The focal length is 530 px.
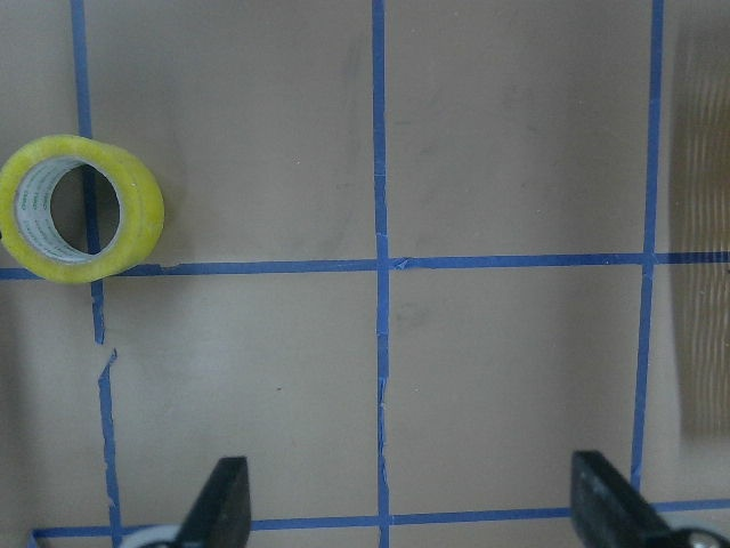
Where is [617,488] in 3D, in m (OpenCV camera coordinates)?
(0.058, 0.049, 0.122)

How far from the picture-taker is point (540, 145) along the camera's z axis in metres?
0.448

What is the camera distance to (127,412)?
0.463 m

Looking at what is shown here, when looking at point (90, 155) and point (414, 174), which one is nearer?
point (90, 155)

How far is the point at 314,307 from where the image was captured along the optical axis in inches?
18.08

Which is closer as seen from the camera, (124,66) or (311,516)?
(124,66)

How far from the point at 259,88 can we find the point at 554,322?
1.059ft

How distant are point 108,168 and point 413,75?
0.811ft

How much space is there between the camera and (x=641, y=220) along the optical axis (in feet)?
1.515

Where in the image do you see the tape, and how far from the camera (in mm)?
[144,216], 400 mm

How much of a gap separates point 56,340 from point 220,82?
260mm

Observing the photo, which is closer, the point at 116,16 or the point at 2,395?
the point at 116,16

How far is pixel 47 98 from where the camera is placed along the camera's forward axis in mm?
429

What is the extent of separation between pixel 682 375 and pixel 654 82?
0.856ft

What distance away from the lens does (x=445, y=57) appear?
17.10 inches

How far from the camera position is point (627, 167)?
0.454 m

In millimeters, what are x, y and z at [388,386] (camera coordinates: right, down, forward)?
(19, 99, 473)

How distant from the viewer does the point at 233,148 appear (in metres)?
0.438
